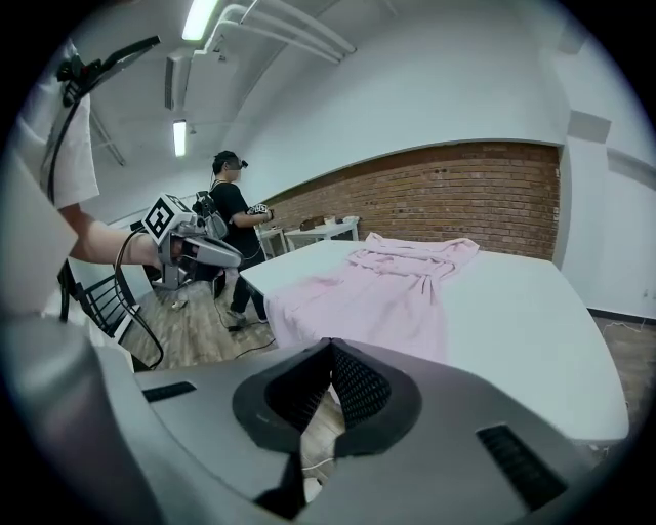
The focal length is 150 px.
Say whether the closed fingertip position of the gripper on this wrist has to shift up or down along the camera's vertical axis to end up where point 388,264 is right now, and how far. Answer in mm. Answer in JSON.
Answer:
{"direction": "up", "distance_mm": 55}

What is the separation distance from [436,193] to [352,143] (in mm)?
1000

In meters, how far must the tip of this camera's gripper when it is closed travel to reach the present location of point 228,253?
0.226

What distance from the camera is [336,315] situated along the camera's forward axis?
31.2 cm

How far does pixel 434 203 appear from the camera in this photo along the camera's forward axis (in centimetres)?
123.8

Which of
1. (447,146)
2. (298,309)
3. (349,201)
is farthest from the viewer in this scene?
(349,201)

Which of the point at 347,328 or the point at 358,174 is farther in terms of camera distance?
the point at 358,174

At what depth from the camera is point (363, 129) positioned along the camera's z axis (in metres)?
1.252

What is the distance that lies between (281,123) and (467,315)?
9.956 feet

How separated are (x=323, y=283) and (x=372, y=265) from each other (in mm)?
168

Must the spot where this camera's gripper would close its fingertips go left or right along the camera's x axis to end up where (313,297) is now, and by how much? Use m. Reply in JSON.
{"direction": "left", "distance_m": 0.039}

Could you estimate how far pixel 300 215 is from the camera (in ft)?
8.499

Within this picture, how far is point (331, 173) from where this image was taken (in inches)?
73.30

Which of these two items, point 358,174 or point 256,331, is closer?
point 256,331

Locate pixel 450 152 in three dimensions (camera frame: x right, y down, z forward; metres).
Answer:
(1.023, -0.967, 0.957)

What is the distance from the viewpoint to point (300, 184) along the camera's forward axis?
7.141 feet

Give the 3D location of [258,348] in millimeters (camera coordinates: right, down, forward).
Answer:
(-634, 730, 1186)

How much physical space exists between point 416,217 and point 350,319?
1495mm

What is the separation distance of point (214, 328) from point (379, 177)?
251.1 cm

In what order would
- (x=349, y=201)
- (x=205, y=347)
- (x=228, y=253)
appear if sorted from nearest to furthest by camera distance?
(x=228, y=253) → (x=205, y=347) → (x=349, y=201)

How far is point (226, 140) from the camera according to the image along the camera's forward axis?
262.1 cm

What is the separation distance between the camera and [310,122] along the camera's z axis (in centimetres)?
157.9

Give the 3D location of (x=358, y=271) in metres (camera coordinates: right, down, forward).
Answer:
(0.082, 0.020, 0.467)

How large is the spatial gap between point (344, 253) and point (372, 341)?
0.497 metres

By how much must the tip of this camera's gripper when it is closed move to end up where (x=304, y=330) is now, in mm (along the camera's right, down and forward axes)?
(-48, 84, 197)

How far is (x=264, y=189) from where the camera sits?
9.391 feet

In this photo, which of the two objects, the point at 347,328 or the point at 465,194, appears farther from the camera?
the point at 465,194
